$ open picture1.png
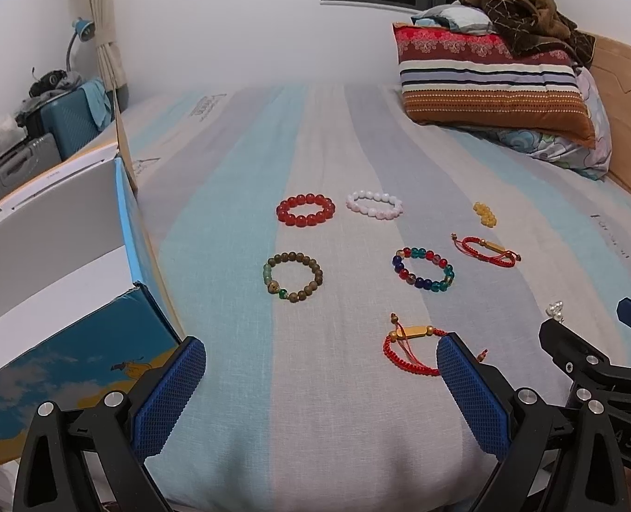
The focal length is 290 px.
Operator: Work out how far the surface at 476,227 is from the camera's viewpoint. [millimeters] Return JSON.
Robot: {"estimate_mm": 362}
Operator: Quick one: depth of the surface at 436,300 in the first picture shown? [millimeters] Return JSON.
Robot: {"estimate_mm": 266}
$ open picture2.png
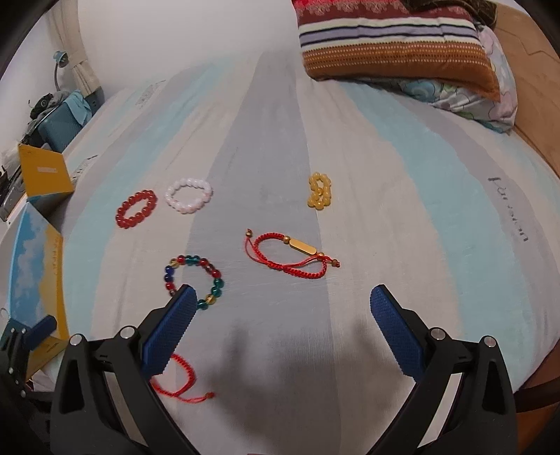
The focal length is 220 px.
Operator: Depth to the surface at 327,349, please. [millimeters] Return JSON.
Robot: {"estimate_mm": 162}
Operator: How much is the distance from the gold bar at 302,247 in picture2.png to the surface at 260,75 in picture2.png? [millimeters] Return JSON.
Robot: {"estimate_mm": 715}
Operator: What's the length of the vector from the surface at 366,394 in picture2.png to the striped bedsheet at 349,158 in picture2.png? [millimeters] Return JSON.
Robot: {"estimate_mm": 302}
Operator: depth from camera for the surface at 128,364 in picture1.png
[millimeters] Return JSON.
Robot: {"estimate_mm": 153}
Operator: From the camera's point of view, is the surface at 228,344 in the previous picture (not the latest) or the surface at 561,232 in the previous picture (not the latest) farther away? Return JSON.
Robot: {"estimate": "surface at 561,232 in the previous picture (not the latest)"}
